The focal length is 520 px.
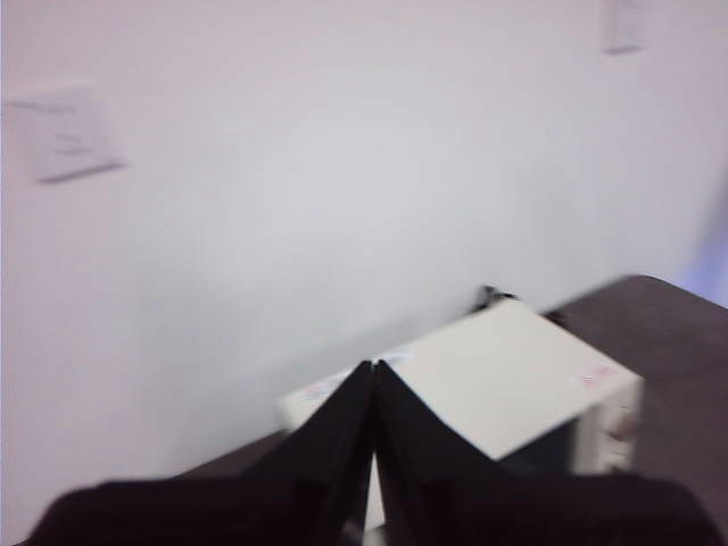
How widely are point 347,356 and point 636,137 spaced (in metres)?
0.689

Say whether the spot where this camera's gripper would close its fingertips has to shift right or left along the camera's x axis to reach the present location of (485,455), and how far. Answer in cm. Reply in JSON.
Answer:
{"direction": "right", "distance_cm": 1.8}

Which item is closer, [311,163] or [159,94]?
[159,94]

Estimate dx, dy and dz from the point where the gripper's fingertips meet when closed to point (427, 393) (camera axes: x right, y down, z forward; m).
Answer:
(0.061, 0.107, 0.466)

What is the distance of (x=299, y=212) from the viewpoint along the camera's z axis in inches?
28.72

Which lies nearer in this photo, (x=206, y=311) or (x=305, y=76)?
(x=305, y=76)

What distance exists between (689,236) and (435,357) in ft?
2.889

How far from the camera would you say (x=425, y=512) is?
68 millimetres

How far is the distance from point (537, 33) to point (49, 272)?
75.8 centimetres

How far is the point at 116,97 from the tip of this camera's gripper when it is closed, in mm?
578

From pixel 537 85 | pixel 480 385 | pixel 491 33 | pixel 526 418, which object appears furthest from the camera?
pixel 537 85

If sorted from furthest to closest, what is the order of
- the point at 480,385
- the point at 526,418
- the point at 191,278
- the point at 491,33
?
the point at 491,33 > the point at 191,278 > the point at 480,385 > the point at 526,418

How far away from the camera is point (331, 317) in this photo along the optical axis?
0.827 metres

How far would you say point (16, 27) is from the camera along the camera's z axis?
1.671ft

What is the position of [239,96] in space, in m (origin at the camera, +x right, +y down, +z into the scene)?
(-0.162, -0.217, 0.633)

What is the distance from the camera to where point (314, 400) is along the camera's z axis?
59.7 cm

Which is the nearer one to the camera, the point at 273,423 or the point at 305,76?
the point at 305,76

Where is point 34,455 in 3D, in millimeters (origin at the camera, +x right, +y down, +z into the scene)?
(-452, 244, 692)

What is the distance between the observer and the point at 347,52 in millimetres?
674

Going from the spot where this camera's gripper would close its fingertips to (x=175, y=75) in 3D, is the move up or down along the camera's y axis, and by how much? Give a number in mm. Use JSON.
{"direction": "up", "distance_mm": 256}

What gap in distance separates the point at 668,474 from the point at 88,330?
2.581ft

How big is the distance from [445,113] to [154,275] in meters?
0.473

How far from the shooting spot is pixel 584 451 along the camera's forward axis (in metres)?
0.595

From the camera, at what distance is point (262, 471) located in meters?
0.080

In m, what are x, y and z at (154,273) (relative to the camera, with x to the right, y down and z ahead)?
(-0.282, 0.000, 0.670)

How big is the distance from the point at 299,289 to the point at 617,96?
0.662m

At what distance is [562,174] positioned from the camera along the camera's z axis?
0.937 meters
